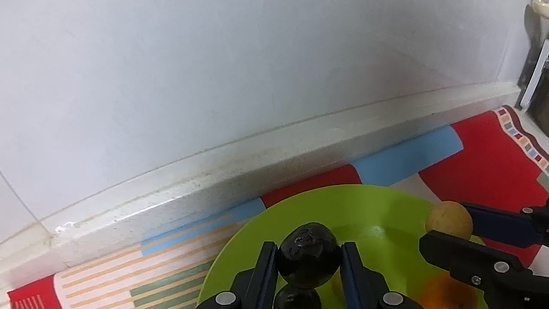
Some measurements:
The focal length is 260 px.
Input: Before grasping, the arm should get the green plate at 376,233 into the image centre. Should the camera yaw left or right?
Output: Right
Input: If the picture were rotated 90 degrees to the left, would the dark round fruit at 308,258 sit above or below the yellowish fruit at 448,217?
Output: Below
Input: Poking the dark round fruit at 308,258 so it drifts away from the yellowish fruit at 448,217: left or right side, as the camera sees it?
Output: Right
